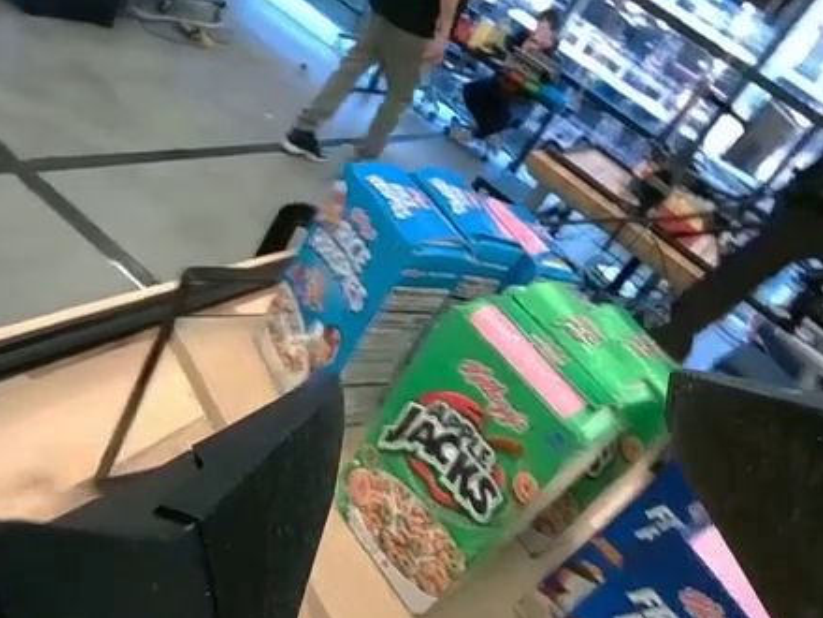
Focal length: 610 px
> Teleop check — nudging the hand 400 millimeters forward, would it still be short of the blue cereal carton @ <494, 250>? True or false?
false
> how far is the green cereal carton @ <490, 431> off the gripper line vertically in the hand cam
Answer in millimetres. Leave out the unit. Count down as positive.
+78
> Estimate the distance from the camera to the green cereal carton @ <490, 431>. Answer in millimetres. Leave out the unit.
242
